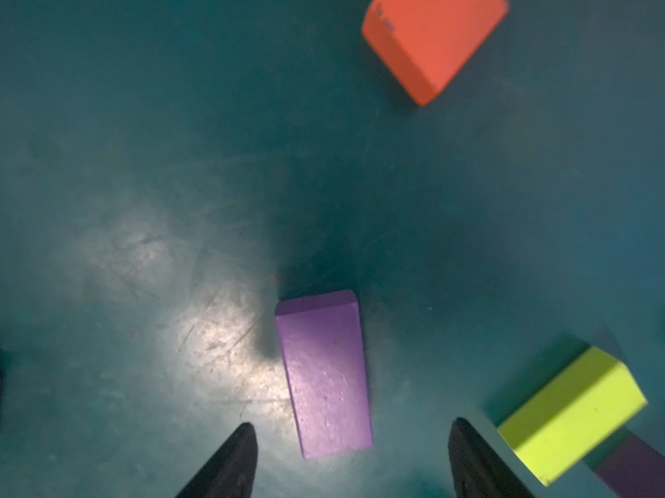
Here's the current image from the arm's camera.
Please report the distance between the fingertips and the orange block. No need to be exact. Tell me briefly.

Approximately 115 mm.

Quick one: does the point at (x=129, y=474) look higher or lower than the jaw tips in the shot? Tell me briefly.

The point at (x=129, y=474) is lower in the shot.

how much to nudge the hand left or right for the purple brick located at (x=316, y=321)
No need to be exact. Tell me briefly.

13 mm to the left, approximately.

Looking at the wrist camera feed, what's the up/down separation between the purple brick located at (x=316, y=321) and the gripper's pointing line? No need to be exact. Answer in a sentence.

Nudge it 27 mm up.

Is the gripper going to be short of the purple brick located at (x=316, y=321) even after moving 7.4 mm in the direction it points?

Yes

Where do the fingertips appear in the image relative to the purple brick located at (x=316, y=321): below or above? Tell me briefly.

In the image, the fingertips are below the purple brick located at (x=316, y=321).

